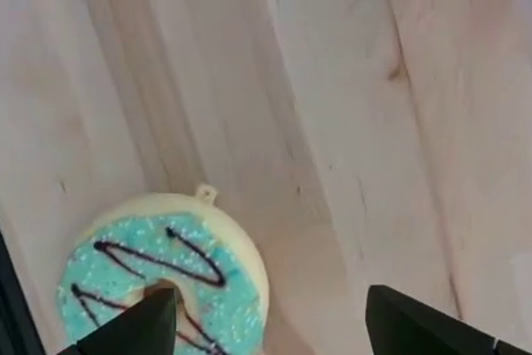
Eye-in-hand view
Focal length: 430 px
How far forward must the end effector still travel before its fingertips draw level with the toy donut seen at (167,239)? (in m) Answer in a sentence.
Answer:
The forward distance from the fingertips along the gripper's pointing direction to the toy donut seen at (167,239) is 0.050 m.
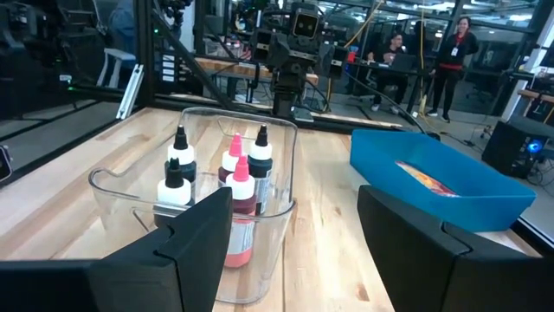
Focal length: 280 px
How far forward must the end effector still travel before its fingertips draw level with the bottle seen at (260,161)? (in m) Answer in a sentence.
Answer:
The forward distance from the fingertips along the gripper's pointing direction to the bottle seen at (260,161) is 0.212 m.
